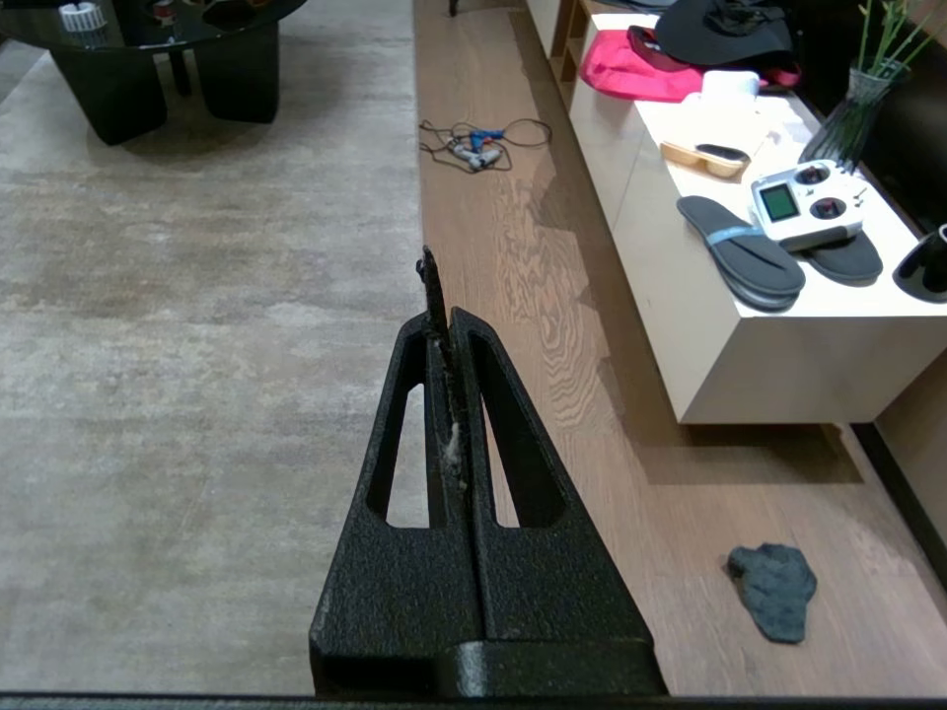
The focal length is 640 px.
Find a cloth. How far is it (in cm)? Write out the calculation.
Pixel: (772, 588)
Edges: (743, 607), (813, 572)
Size in pixels = √((813 - 743)² + (607 - 572)²) = 78 px
Real size ≈ 13.5 cm
Depth = focal length · real size / size in pixels = 640 · 13.5 / 78 = 110.8 cm
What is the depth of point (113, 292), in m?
1.578
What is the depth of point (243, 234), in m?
1.720
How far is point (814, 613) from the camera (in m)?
1.082
